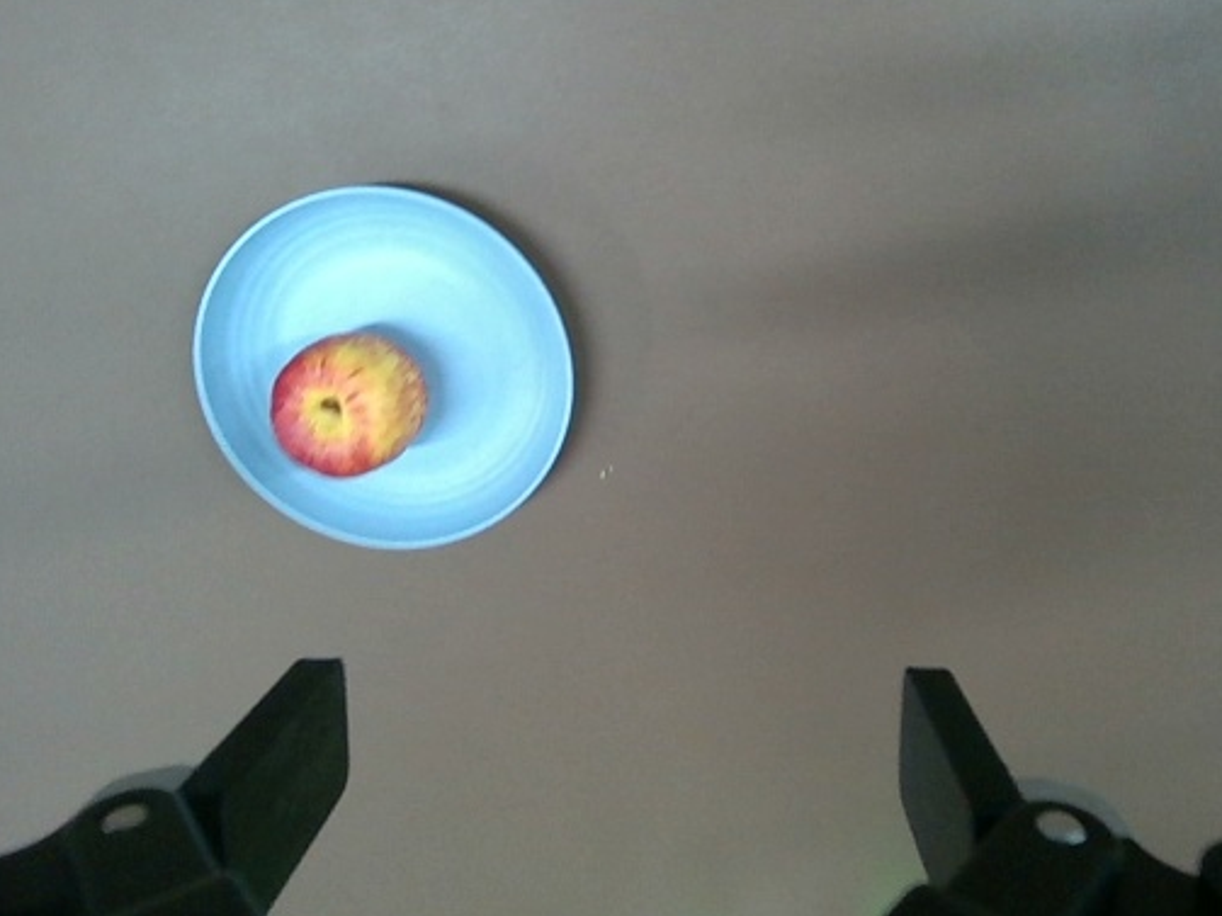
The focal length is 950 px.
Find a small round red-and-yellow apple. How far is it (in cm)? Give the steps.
Location: (351, 397)
Edge pixels: (273, 404), (426, 404)
Apparent span = 426 - 273 = 153 px
Real span ≈ 7.3 cm
Depth = focal length * real span / apparent span = 950 * 7.3 / 153 = 45.3 cm
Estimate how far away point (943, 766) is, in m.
0.125
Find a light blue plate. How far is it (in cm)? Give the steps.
Location: (399, 263)
Edge pixels: (195, 368), (572, 368)
Apparent span = 572 - 195 = 377 px
Real span ≈ 20.1 cm
Depth = focal length * real span / apparent span = 950 * 20.1 / 377 = 50.6 cm
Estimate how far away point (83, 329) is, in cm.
51.4
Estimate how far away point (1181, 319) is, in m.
0.507
